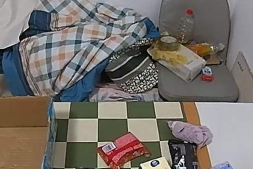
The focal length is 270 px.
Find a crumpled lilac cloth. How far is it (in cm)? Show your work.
Location: (192, 132)
Endpoints: (170, 130), (212, 138)
Apparent size = sqrt((212 - 170)**2 + (138 - 130)**2) = 43 px
Real size ~ 11.1 cm
Distance = focal length * real size / apparent size = 270 * 11.1 / 43 = 69.7 cm
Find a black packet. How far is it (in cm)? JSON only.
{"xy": [184, 160], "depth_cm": 63.3}
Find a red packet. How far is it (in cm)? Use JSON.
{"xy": [123, 151], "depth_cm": 62.4}
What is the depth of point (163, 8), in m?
1.269
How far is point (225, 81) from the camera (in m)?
1.287
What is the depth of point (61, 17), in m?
1.200
